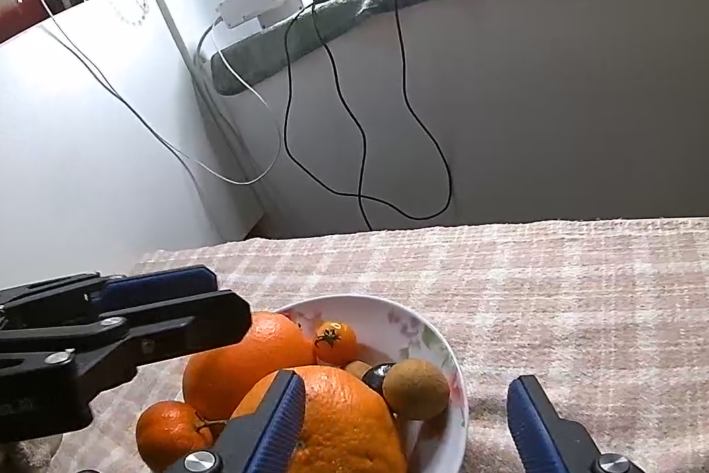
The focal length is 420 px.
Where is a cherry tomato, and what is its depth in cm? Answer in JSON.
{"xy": [336, 340], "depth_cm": 20.3}
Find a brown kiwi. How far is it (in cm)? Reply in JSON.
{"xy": [417, 387], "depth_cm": 16.0}
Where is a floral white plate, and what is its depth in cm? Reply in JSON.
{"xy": [448, 430], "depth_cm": 15.8}
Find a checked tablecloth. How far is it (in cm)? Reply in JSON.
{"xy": [670, 322], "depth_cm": 18.8}
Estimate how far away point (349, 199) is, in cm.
65.9
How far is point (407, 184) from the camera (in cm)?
61.7
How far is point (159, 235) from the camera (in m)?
0.561
